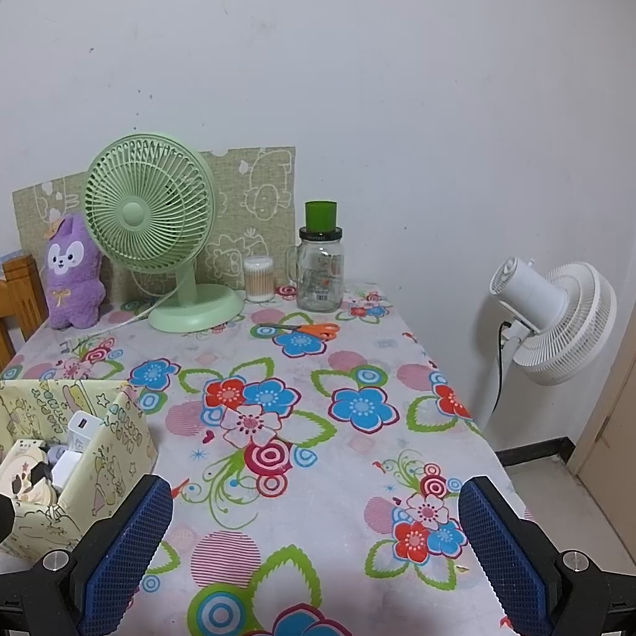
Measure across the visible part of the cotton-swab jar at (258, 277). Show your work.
Actual size ≈ 8.6 cm
Edges: (258, 255), (260, 301)
Size in pixels = √((260 − 258)² + (301 − 255)²) = 46 px
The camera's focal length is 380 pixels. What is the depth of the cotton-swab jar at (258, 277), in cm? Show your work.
Distance from the camera = focal length × actual size ÷ size in pixels = 380 × 8.6 ÷ 46 = 71.0 cm
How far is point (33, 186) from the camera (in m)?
0.555
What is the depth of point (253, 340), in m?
0.580
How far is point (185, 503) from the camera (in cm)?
32.7
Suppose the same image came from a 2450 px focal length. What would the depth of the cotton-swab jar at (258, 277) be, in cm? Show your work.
Distance from the camera = focal length × actual size ÷ size in pixels = 2450 × 8.6 ÷ 46 = 458.0 cm
